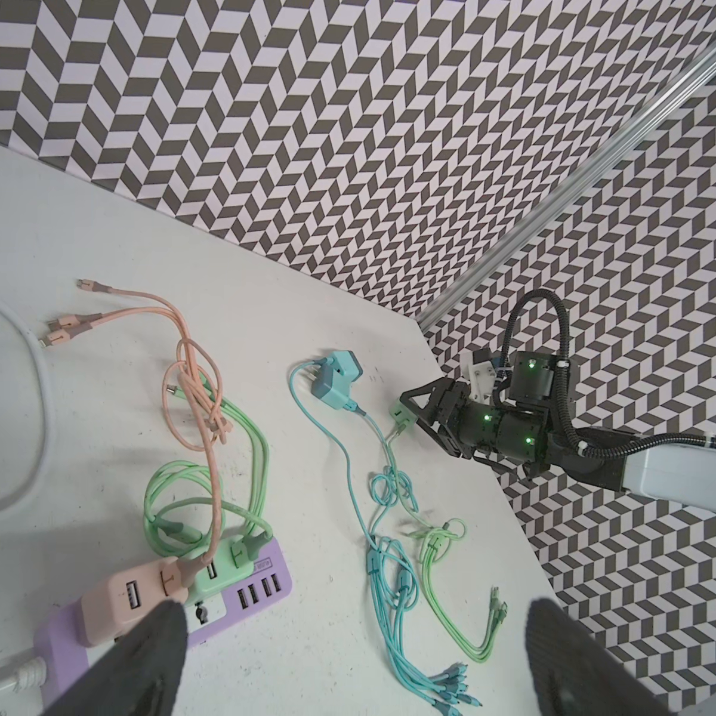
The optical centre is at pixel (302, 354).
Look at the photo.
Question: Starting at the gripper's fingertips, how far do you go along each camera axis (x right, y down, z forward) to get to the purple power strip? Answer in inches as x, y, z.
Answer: (-2.5, 3.5, 8.6)

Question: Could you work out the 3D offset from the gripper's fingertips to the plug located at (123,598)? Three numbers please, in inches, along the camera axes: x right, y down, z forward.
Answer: (-4.5, 1.8, 4.3)

